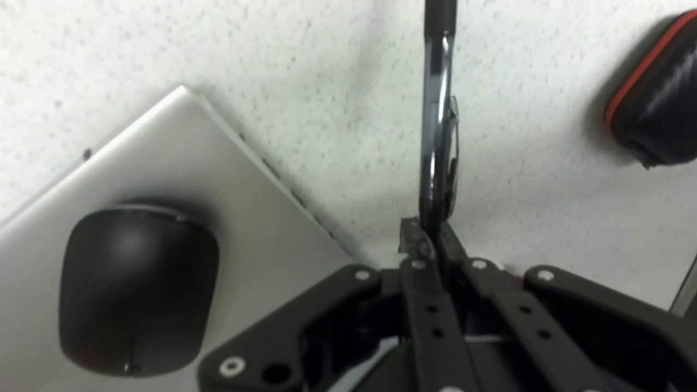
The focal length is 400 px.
What's the distance from my viewpoint to the pen near (434, 125), in inches?
5.7 in

Which is farther from the spot the photo was taken from, the surface at (432, 166) or the surface at (376, 37)?
the surface at (376, 37)

Find the depth of the surface at (479, 54). [inches]
8.0 in

